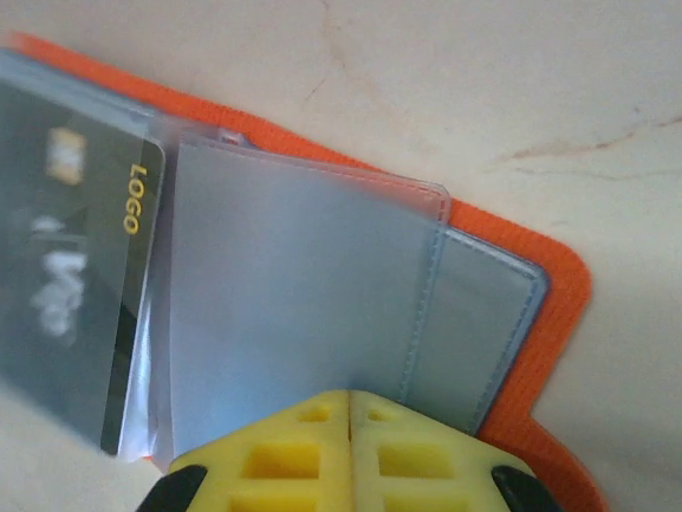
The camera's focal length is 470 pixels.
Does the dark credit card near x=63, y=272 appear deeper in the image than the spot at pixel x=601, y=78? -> yes
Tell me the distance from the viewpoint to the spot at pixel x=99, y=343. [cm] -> 11.6
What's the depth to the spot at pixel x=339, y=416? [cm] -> 7.9
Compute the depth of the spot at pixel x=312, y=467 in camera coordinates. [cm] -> 7.3
